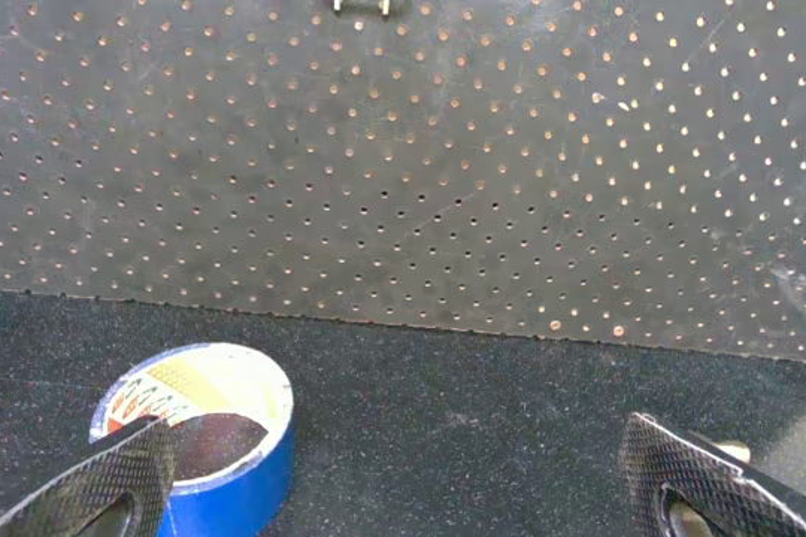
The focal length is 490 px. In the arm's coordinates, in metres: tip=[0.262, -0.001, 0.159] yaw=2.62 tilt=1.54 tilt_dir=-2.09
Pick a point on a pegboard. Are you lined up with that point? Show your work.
Pegboard: pixel (578, 170)
Where the gripper would land, going straight down: below the image
Offset right in the image ≈ 0.118 m
Offset up in the image ≈ 0.251 m
Image right, in the arm's axes = (cos(yaw), sin(yaw)) = (cos(2.62), sin(2.62)) = (-0.867, 0.498)
Image up, in the arm's axes = (-sin(yaw), cos(yaw)) = (-0.498, -0.867)
Move = offset right · image right + offset up · image up = 0.118 · (-0.867, 0.498) + 0.251 · (-0.498, -0.867) = (-0.227, -0.159) m
Target = tip + move = (0.262, -0.001) + (-0.227, -0.159) = (0.035, -0.160) m
Length of the move = √((-0.227)² + (-0.159)²) = 0.277 m
Lined up (within 0.02 m)? 0.277 ≥ 0.02, so no
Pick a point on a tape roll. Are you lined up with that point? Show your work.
Tape roll: pixel (211, 381)
Where the gripper would land, going straight down: below the image
Offset right in the image ≈ -0.096 m
Offset up in the image ≈ 0.134 m
Image right, in the arm's axes = (cos(yaw), sin(yaw)) = (cos(2.62), sin(2.62)) = (-0.867, 0.498)
Image up, in the arm's axes = (-sin(yaw), cos(yaw)) = (-0.498, -0.867)
Move = offset right · image right + offset up · image up = -0.096 · (-0.867, 0.498) + 0.134 · (-0.498, -0.867) = (0.017, -0.164) m
Target = tip + move = (0.262, -0.001) + (0.017, -0.164) = (0.279, -0.165) m
Length of the move = √(0.017² + (-0.164)²) = 0.165 m
Lined up (within 0.02 m)? 0.165 ≥ 0.02, so no
